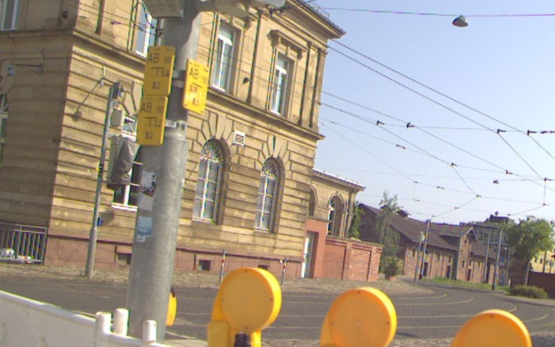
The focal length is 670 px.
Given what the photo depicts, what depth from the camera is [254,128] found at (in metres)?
25.2

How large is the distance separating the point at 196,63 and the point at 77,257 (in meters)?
17.2

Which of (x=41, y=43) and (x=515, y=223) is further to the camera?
(x=515, y=223)

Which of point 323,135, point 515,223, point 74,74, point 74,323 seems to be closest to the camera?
point 74,323

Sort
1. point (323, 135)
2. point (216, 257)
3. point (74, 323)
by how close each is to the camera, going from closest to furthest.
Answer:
1. point (74, 323)
2. point (216, 257)
3. point (323, 135)

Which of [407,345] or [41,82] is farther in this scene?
[41,82]

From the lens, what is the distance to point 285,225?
2711 cm

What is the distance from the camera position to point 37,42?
19.8 metres

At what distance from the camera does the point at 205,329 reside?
10177 mm

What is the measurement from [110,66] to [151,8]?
17.5 meters

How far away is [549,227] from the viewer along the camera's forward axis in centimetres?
5099

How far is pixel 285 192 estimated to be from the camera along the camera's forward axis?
27.0 metres

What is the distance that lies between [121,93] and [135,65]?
5.71 feet

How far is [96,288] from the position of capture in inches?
572

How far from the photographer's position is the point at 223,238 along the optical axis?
2405 centimetres

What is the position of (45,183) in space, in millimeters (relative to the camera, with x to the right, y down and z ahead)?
(-6018, 329, 18828)

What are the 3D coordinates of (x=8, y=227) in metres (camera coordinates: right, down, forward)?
(-7.16, 1.48, 19.28)

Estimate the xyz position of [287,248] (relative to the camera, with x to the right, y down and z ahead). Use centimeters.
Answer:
(43, 291, 2727)

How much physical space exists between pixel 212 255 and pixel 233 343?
1472 centimetres

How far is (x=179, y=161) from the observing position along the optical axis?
287 cm

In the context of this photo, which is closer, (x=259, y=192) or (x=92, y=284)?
(x=92, y=284)

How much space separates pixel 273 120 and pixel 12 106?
926 cm

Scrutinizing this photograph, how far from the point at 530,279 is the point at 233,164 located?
1625 inches
